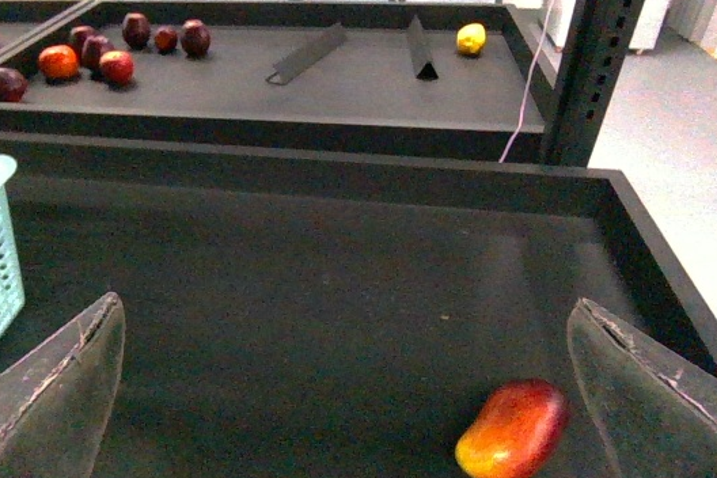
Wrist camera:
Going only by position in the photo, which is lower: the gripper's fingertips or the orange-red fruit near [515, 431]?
The orange-red fruit near [515, 431] is lower in the photo.
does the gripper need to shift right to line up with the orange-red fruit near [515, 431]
yes
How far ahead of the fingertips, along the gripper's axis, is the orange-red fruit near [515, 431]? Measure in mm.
The forward offset of the orange-red fruit near [515, 431] from the gripper's fingertips along the approach axis is 213 mm.
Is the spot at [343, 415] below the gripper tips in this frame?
Yes.
